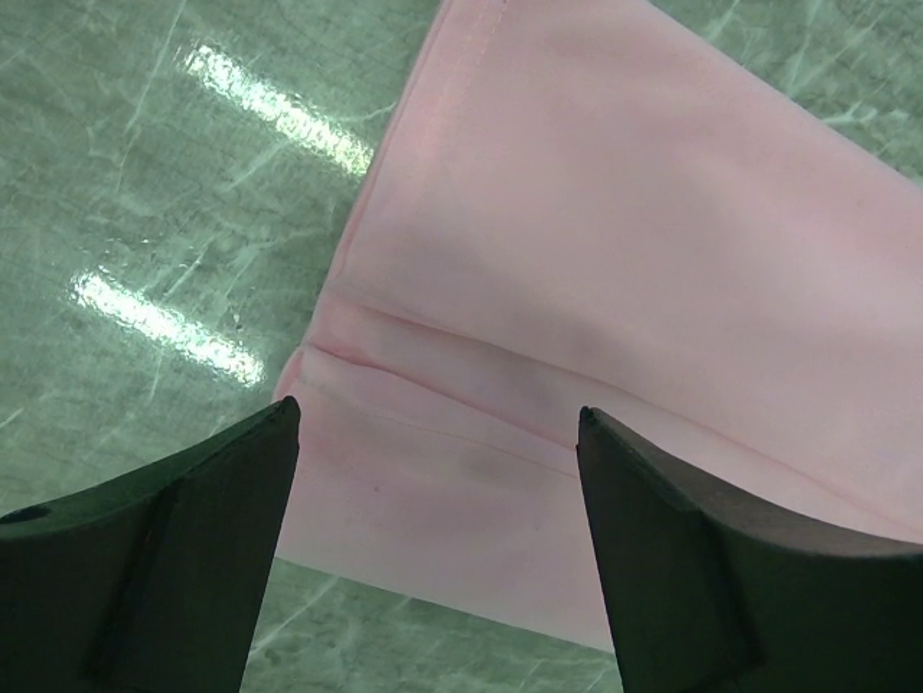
gap fingertips the pink cloth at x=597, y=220 (cm): 11
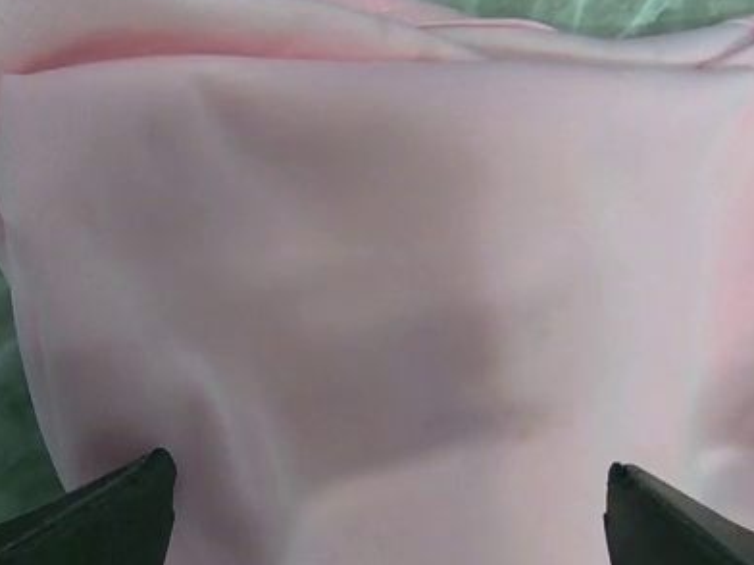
gap fingertips the pink cloth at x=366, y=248 (cm): 5
